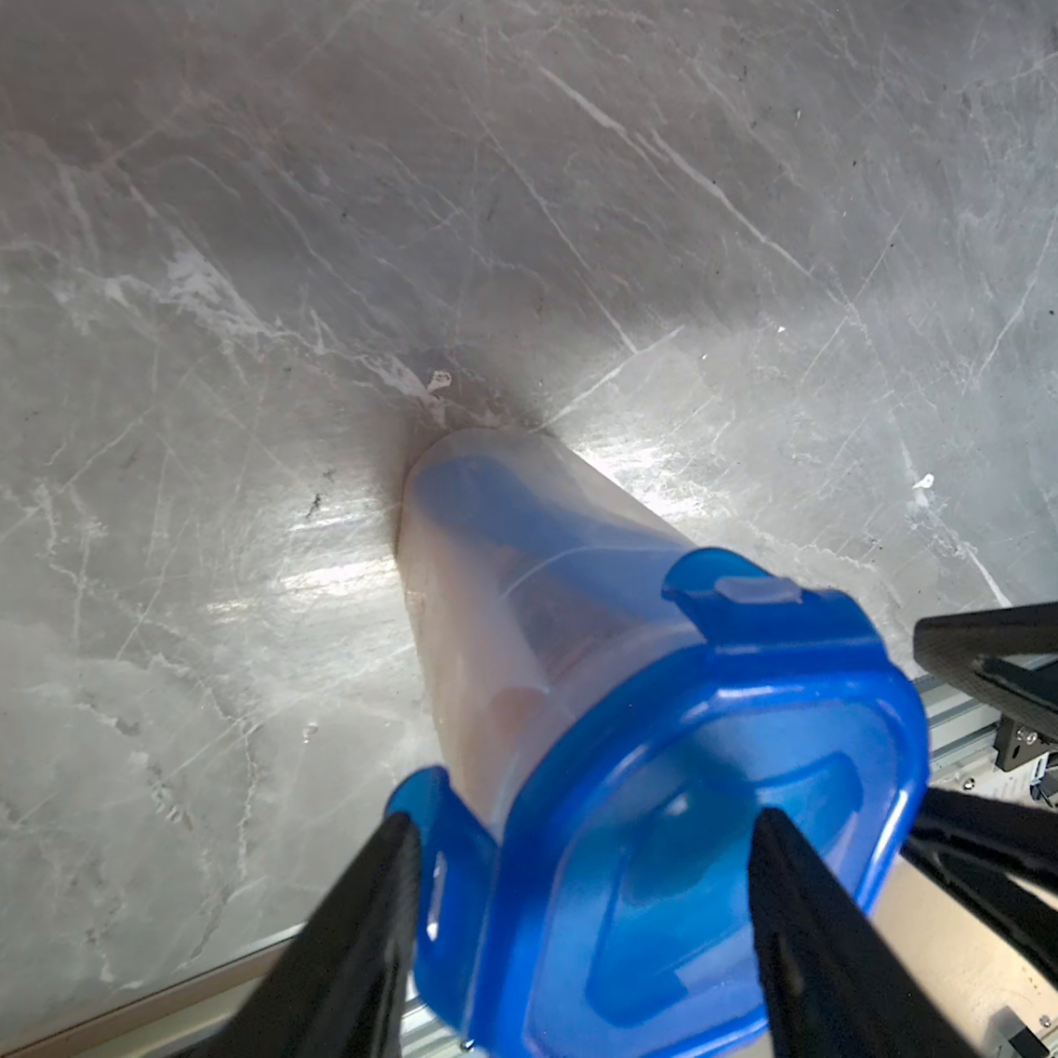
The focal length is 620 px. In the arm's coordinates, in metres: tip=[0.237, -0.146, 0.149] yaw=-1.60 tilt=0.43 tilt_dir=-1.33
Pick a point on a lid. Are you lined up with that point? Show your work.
Lid: at (731, 716)
Going straight down, the gripper lands at: (588, 844)
Offset right in the picture ≈ 0.016 m
Offset up in the picture ≈ 0.024 m
Picture right, in the arm's axes = (cos(yaw), sin(yaw)) = (cos(-1.60), sin(-1.60)) = (-0.029, -1.000)
Picture up, in the arm's axes = (-sin(yaw), cos(yaw)) = (1.000, -0.029)
Move = offset right · picture right + offset up · picture up = 0.016 · (-0.029, -1.000) + 0.024 · (1.000, -0.029) = (0.024, -0.017) m
New position = tip + move = (0.237, -0.146) + (0.024, -0.017) = (0.261, -0.163) m
Distance to move = √(0.024² + (-0.017)²) = 0.029 m
Lined up (within 0.02 m)? 0.029 ≥ 0.02, so no
